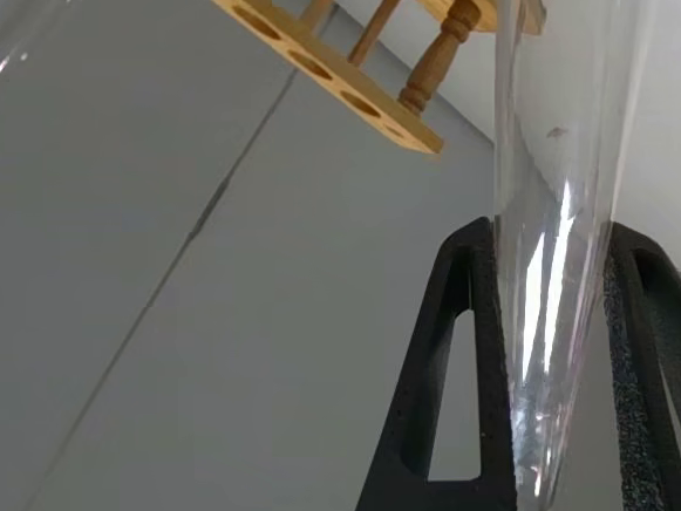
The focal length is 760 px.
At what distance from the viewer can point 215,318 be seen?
59.8 centimetres

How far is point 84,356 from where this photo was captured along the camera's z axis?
0.564 m

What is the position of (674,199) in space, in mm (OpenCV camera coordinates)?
(232, -39, 497)

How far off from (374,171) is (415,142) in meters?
0.252

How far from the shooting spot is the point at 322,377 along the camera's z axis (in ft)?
2.142

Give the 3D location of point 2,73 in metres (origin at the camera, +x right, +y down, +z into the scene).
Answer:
(-0.191, -0.106, 0.487)

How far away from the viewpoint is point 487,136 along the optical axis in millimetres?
643

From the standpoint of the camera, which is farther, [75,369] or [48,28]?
[75,369]

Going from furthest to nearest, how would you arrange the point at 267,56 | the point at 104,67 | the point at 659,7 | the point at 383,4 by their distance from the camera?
the point at 267,56
the point at 104,67
the point at 383,4
the point at 659,7

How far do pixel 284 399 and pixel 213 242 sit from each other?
0.492ft

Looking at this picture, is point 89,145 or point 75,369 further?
point 75,369

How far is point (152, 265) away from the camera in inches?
22.28

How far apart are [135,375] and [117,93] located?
0.660ft

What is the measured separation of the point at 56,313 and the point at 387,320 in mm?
257

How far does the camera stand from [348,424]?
0.678 m

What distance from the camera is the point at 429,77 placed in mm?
364

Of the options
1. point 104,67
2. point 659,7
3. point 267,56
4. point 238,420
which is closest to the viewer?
point 659,7

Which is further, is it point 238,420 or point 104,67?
point 238,420

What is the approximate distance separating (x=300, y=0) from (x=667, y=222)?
1.040 feet

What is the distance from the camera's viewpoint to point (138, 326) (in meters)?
0.573

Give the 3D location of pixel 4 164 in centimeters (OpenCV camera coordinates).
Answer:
(-19.8, -5.4, 50.4)

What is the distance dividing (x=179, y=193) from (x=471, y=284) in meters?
0.458

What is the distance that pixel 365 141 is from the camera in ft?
1.999
